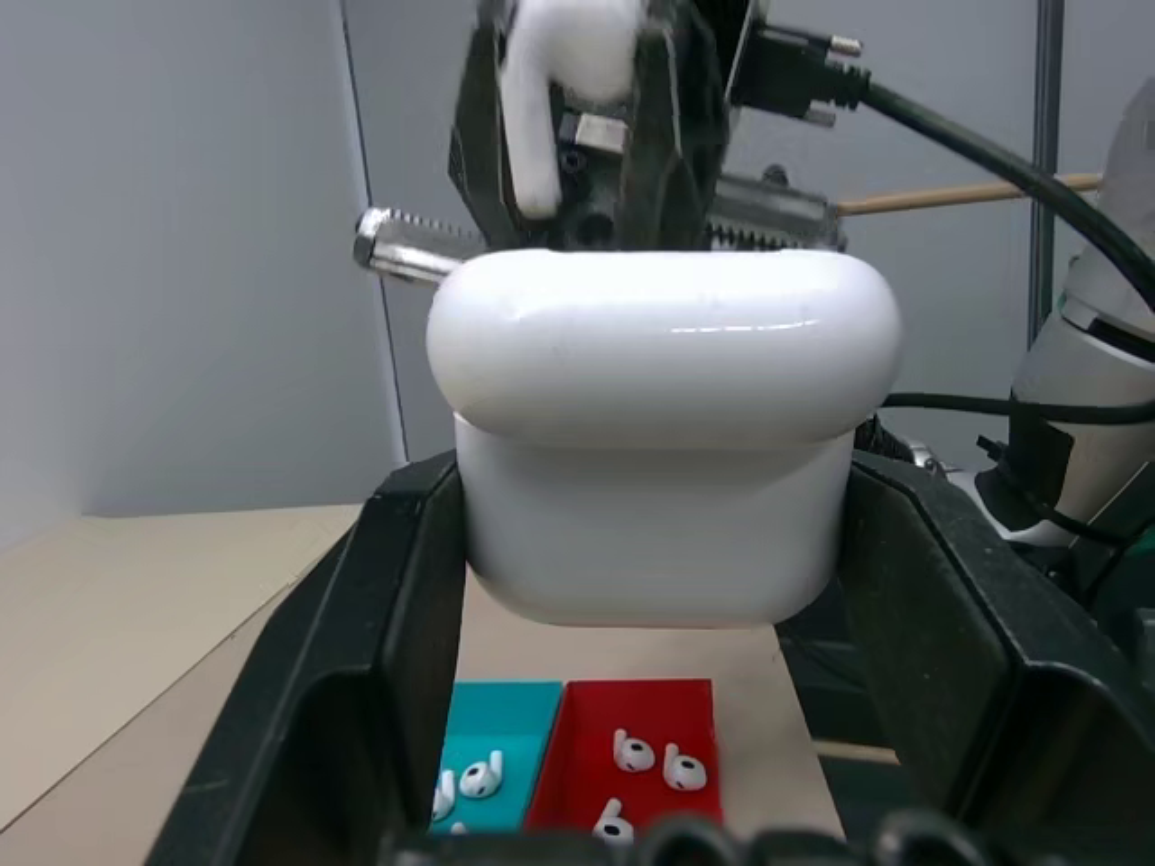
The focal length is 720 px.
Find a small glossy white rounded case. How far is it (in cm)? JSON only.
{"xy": [659, 406], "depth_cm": 7.2}
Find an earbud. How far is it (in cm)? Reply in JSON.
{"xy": [632, 753], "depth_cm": 32.1}
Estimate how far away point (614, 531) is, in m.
0.09
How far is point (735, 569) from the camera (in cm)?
8.7
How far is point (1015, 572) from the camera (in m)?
0.07
